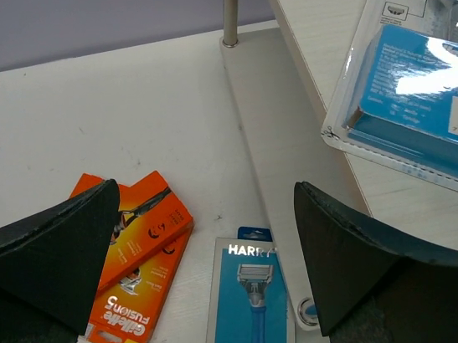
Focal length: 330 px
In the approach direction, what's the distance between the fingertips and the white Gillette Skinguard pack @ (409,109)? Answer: 3.9cm
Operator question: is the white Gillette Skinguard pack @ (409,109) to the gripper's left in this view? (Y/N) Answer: N
